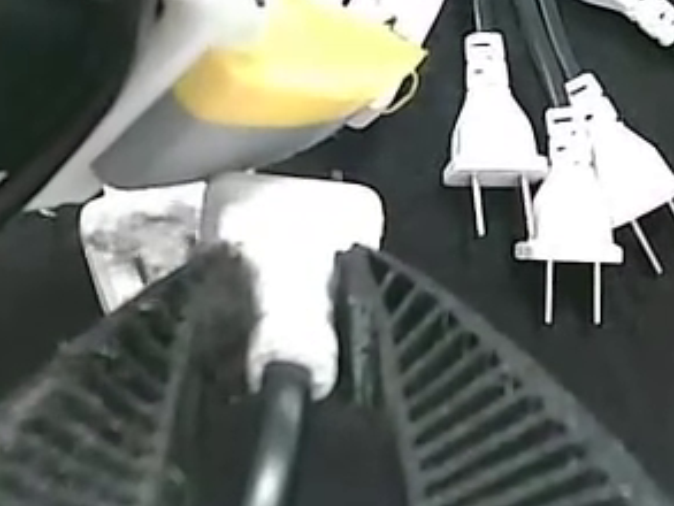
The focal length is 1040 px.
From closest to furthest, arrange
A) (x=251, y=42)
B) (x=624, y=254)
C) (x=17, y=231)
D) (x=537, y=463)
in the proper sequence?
1. (x=537, y=463)
2. (x=251, y=42)
3. (x=17, y=231)
4. (x=624, y=254)

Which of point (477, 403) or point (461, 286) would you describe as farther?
point (461, 286)

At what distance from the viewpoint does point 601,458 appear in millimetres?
96

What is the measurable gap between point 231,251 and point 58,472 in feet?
0.142

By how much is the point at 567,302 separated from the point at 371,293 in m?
0.143

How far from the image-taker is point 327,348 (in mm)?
126

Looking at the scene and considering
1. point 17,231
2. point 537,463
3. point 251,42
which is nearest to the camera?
point 537,463

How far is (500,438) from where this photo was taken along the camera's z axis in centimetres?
9.9

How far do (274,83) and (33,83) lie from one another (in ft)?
0.095

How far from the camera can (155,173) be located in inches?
5.20

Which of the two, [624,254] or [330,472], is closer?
[330,472]

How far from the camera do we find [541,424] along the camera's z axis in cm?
10.0

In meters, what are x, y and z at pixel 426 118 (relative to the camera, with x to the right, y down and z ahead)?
(0.022, -0.033, 0.258)

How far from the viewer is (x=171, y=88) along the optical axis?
0.117 meters

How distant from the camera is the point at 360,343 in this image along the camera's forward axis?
0.121 meters

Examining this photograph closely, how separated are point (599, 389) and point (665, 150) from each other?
0.066 m

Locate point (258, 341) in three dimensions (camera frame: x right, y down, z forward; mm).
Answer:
(-9, 10, 126)

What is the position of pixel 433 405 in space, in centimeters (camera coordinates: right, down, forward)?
(0.9, 1.5, 10.4)

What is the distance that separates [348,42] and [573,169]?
0.121 meters

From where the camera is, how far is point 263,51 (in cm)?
12.2

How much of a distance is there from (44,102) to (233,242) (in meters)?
0.033

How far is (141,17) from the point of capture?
0.103m

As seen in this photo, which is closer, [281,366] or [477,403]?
[477,403]
